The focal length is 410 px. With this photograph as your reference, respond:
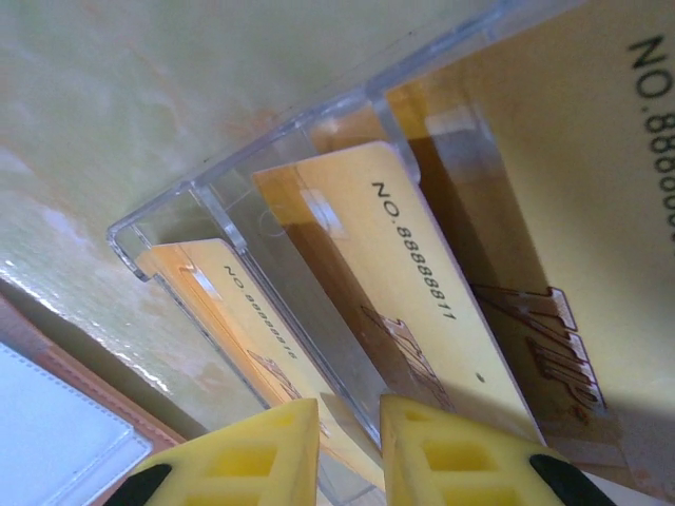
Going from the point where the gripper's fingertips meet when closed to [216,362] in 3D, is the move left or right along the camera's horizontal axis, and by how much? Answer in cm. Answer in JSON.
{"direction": "left", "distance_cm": 4.1}

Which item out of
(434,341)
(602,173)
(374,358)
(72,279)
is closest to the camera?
(602,173)

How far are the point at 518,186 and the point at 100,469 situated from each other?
0.15 m

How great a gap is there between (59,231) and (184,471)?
80mm

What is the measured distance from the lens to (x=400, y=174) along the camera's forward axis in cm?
5.3

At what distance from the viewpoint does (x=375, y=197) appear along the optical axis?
59 millimetres

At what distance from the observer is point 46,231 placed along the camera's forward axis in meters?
0.11

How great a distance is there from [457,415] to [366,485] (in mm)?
101

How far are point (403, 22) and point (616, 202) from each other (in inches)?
3.47

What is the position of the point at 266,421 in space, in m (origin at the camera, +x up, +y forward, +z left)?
(-0.032, 0.078, 0.014)

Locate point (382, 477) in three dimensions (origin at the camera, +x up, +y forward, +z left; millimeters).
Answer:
(-53, 97, -10)

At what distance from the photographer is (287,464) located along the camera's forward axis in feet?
0.21

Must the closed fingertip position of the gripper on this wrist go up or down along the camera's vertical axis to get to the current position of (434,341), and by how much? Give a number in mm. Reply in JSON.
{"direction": "up", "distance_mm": 22}

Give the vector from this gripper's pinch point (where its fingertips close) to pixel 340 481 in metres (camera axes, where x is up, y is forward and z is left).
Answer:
(-0.050, 0.063, 0.002)

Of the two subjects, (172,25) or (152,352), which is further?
(152,352)

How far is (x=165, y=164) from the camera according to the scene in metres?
0.11

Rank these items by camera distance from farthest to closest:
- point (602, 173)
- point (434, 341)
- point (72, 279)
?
point (72, 279), point (434, 341), point (602, 173)

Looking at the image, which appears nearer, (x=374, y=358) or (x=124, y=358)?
(x=374, y=358)

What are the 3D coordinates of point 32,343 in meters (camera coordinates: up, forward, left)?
(-0.025, 0.115, 0.088)

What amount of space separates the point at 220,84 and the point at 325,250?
2.34 inches

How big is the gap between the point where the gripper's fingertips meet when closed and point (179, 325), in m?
0.06

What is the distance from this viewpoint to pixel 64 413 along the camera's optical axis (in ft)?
0.40

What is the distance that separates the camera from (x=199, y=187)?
0.11 m

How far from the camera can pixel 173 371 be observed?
12.8cm

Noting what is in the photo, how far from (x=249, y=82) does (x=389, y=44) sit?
4.1 cm

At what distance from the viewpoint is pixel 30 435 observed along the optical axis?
0.399 ft

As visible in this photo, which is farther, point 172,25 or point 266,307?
point 172,25
